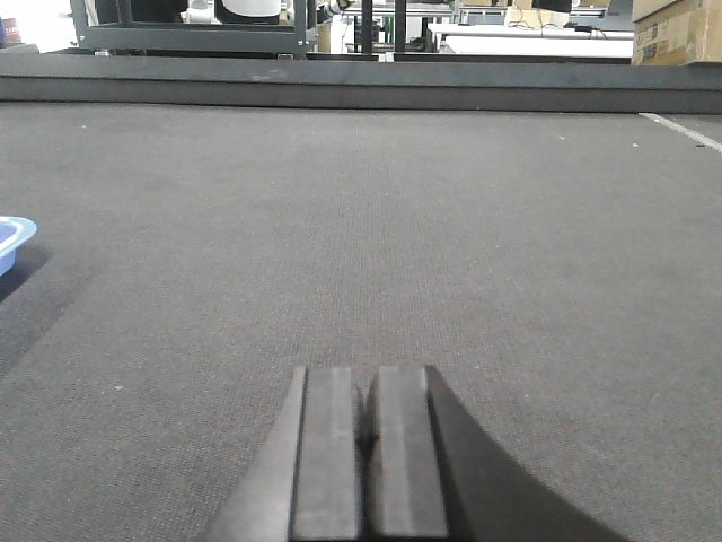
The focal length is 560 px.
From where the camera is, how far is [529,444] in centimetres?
29.0

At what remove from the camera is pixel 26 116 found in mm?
956

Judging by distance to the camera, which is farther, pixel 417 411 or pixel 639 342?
pixel 639 342

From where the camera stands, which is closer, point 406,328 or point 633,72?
point 406,328

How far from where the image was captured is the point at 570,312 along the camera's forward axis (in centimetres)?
40.5

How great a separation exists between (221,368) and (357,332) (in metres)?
0.094

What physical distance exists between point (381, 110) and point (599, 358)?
2.548 ft

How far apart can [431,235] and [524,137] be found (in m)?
0.393

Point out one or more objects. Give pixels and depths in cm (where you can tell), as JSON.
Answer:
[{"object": "tray", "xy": [12, 241]}, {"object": "mat", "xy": [450, 227], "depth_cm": 54.5}]

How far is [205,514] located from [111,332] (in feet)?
0.563

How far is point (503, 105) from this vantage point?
1.009 metres

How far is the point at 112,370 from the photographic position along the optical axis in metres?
0.339

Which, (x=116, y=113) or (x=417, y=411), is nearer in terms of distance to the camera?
(x=417, y=411)

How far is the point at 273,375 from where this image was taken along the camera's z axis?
33.8 cm

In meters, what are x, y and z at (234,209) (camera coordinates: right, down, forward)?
(-0.132, -0.045, 0.585)

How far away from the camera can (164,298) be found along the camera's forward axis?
0.415m

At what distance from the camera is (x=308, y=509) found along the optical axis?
75 millimetres

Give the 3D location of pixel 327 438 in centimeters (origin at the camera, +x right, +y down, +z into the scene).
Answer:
(-0.5, 3.0, 9.0)
